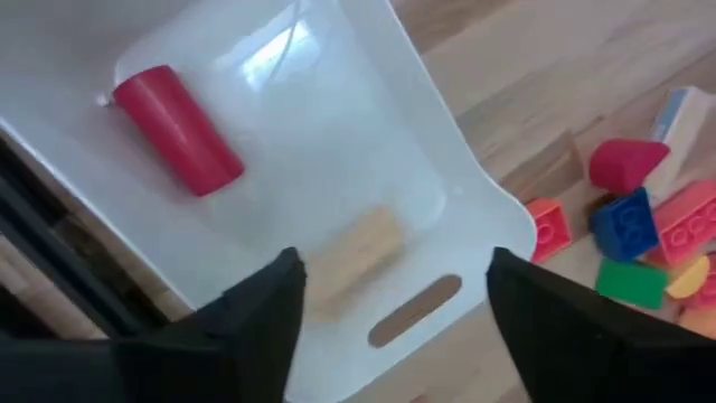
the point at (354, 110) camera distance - 21.1 cm
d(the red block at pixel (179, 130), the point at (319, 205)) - 8.6 cm
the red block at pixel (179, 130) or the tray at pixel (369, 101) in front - the red block
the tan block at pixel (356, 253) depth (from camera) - 23.6 cm
